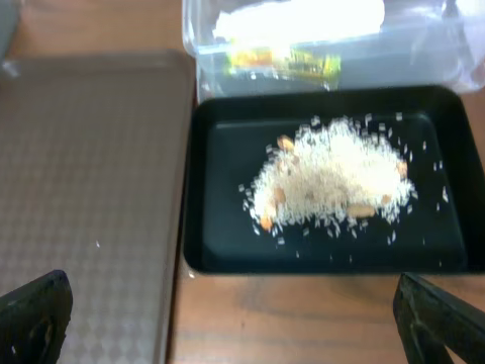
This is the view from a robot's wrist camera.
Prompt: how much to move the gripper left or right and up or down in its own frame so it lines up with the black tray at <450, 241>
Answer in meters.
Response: 0.21 m to the right, 0.11 m down

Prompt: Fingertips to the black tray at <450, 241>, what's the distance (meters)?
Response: 0.30 m

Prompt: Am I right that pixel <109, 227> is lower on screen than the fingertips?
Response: no

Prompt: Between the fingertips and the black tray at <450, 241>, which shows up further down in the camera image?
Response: the fingertips

